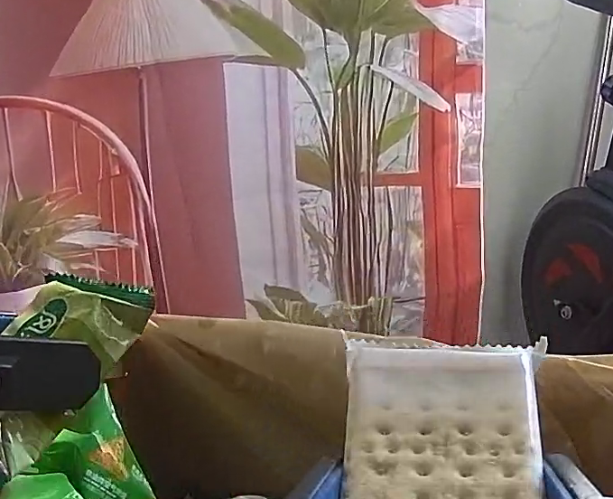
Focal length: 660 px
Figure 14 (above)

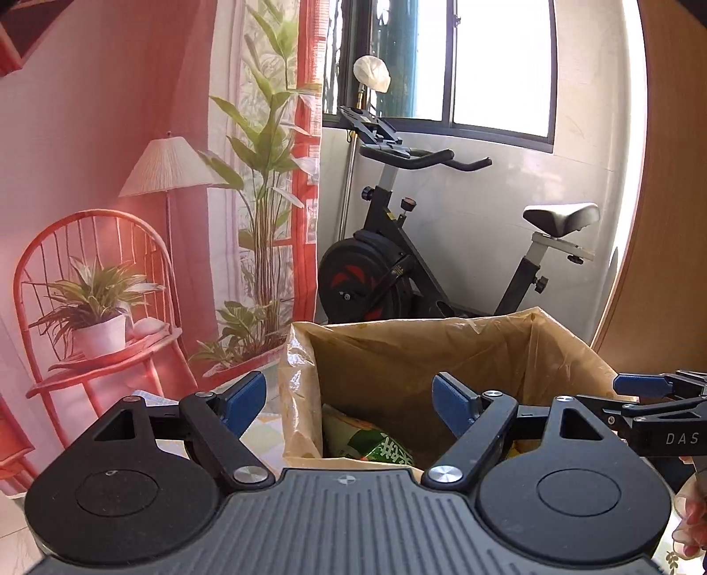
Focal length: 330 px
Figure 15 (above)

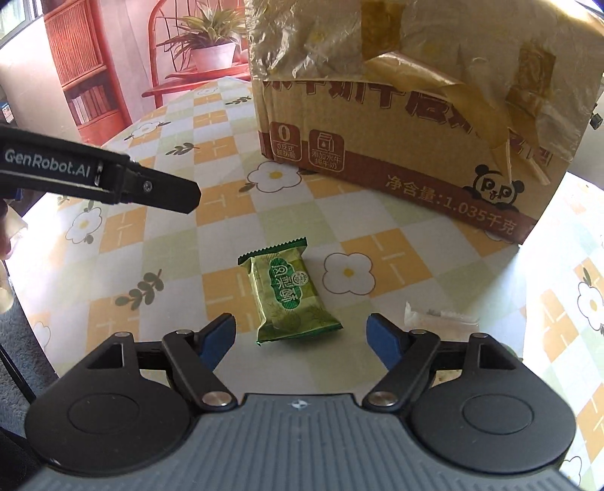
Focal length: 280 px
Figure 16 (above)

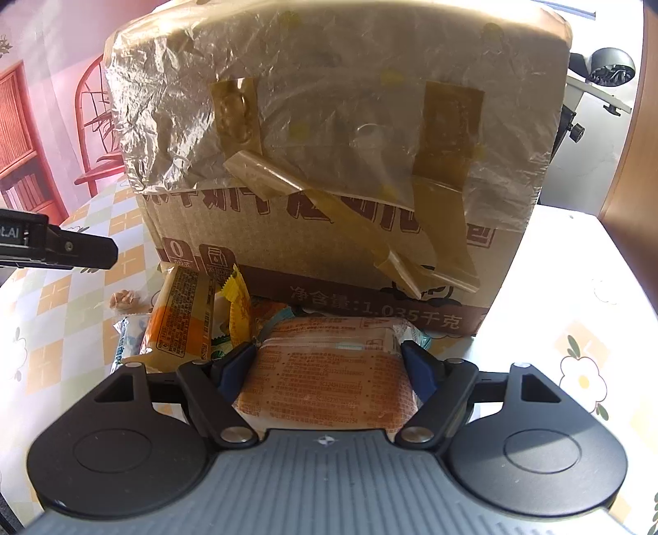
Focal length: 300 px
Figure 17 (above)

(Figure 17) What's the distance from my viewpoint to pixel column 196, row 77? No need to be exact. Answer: Roughly 5 inches.
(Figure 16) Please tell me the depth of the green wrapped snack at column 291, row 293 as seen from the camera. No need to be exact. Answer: The depth is 6 inches.
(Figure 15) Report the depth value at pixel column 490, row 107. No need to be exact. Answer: Maybe 42 inches.
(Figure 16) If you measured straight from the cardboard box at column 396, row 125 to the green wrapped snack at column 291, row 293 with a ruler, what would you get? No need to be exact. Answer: It's about 6 inches.
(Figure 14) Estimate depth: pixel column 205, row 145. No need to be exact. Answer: I'd estimate 32 inches.
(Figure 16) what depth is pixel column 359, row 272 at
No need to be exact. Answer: 7 inches from the camera.
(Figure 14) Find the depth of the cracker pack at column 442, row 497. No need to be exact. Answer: 4 inches from the camera.
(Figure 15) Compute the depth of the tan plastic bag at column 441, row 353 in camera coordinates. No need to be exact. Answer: About 13 inches.
